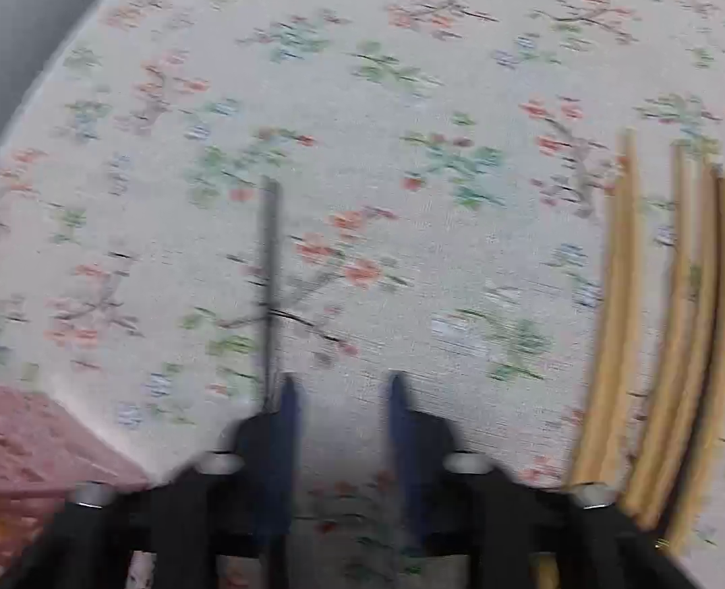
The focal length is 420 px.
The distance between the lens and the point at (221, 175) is 0.154 meters.
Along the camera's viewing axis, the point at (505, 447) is 0.112 meters out.
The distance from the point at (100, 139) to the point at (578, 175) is 0.222 meters.
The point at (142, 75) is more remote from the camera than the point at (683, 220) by 0.060 meters.
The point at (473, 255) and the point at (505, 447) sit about 0.061 meters from each other.
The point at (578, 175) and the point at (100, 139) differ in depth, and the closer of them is the point at (578, 175).
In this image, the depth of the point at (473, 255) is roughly 0.132 meters.
